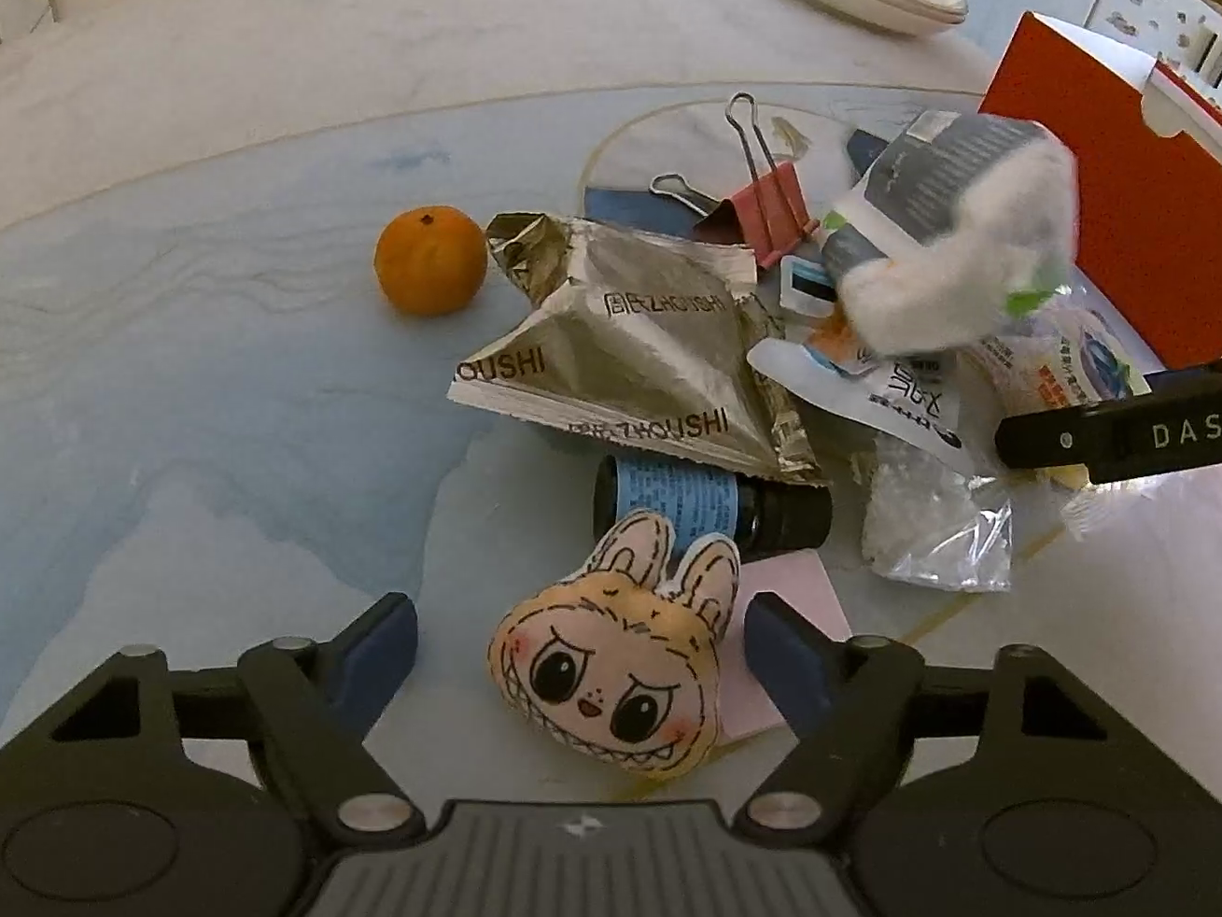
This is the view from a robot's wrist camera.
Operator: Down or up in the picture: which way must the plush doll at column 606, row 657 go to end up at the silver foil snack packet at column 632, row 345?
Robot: Up
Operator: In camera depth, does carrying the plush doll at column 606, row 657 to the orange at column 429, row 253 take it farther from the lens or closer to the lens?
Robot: Farther
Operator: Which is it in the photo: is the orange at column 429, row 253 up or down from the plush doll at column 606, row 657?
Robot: Up
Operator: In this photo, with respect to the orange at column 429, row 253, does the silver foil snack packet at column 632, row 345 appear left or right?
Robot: Right
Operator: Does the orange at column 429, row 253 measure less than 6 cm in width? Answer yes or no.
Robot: Yes
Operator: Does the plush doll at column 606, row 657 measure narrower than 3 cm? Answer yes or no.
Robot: No
